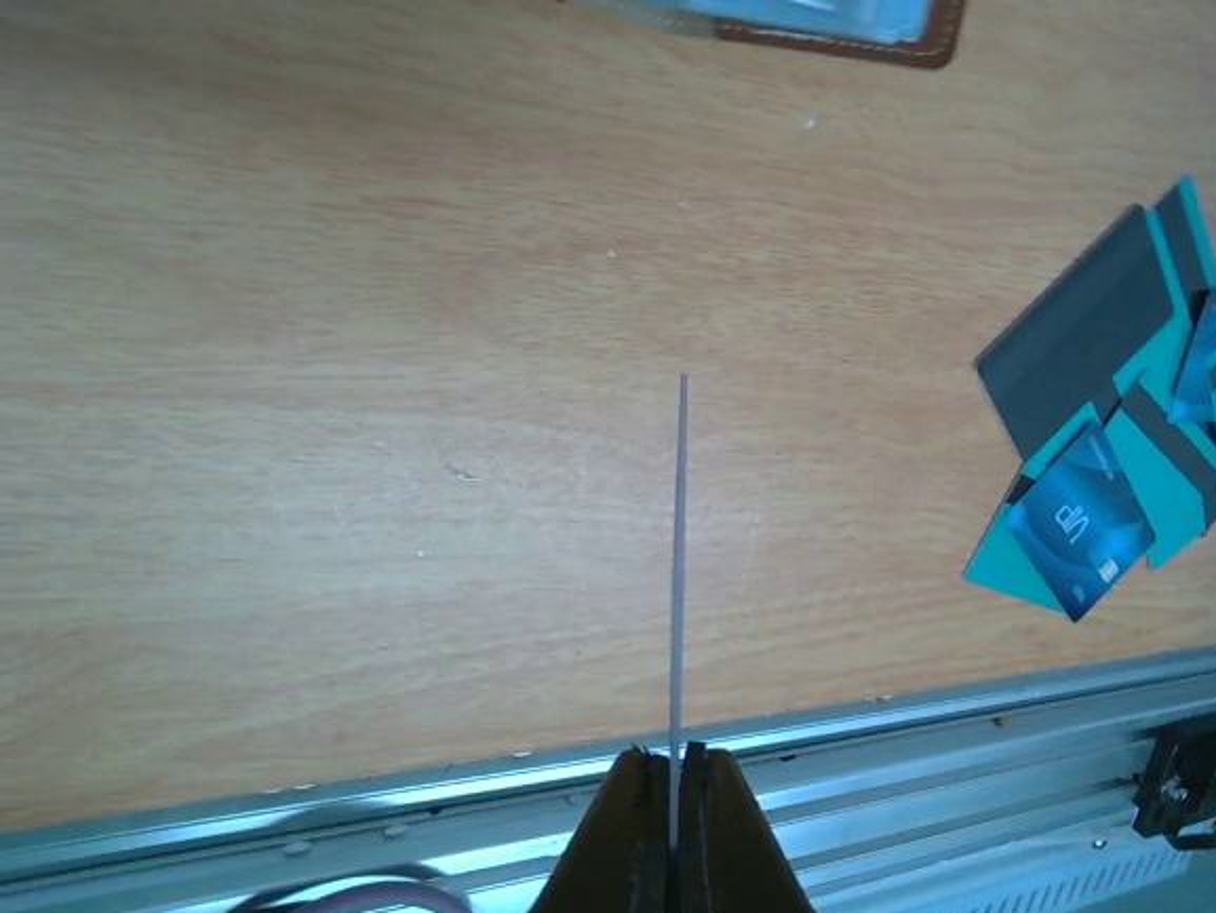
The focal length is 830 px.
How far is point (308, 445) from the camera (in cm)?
20.7
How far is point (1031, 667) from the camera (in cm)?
37.0
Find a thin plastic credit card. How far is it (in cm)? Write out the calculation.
Pixel: (1080, 526)
Opposite edges: (1037, 569), (1126, 480)
Size in the image = sqrt((1126 - 1037)**2 + (569 - 480)**2) = 126 px
Actual size ~ 5.3 cm
Depth = focal length * actual size / size in the image = 830 * 5.3 / 126 = 34.9 cm
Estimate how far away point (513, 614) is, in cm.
25.0
